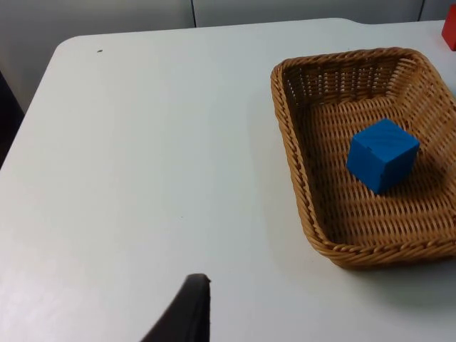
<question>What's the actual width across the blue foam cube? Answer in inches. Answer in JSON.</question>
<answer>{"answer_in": 2.9}</answer>
